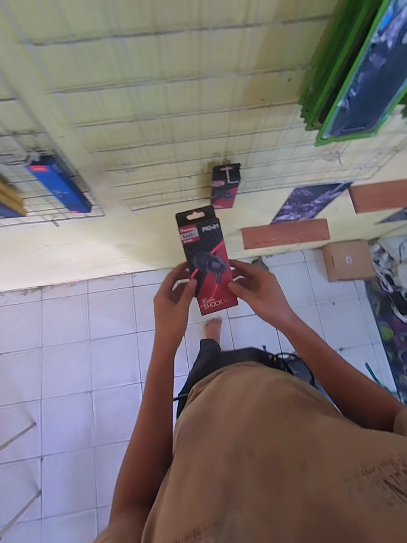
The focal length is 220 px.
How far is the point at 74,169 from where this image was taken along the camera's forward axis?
0.48 meters

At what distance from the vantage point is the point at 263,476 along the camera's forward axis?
220mm

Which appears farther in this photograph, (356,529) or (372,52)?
(372,52)

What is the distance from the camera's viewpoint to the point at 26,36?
260 millimetres

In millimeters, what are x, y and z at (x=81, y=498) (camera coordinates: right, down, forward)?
(-643, 1195, 1160)

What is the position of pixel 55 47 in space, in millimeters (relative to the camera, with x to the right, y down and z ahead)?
(-187, -283, 278)

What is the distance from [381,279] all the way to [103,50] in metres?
1.82

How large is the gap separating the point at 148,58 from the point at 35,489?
187.2cm

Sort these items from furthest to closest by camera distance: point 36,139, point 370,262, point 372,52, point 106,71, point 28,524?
1. point 370,262
2. point 28,524
3. point 36,139
4. point 106,71
5. point 372,52

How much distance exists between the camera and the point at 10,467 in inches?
45.28

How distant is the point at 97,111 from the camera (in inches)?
14.52

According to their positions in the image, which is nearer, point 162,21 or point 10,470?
point 162,21

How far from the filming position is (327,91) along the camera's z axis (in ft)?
1.06

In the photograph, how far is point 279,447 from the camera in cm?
25.0

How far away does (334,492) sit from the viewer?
194mm

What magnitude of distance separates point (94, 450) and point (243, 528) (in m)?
1.45

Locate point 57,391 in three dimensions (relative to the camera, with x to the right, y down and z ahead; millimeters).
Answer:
(-856, 705, 1290)

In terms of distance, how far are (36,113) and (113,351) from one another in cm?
131.7

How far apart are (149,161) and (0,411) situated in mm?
1660

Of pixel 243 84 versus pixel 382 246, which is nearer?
pixel 243 84

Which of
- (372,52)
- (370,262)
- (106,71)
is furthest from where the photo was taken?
(370,262)

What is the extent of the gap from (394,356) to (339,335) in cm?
34.5

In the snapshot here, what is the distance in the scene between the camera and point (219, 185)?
565 millimetres
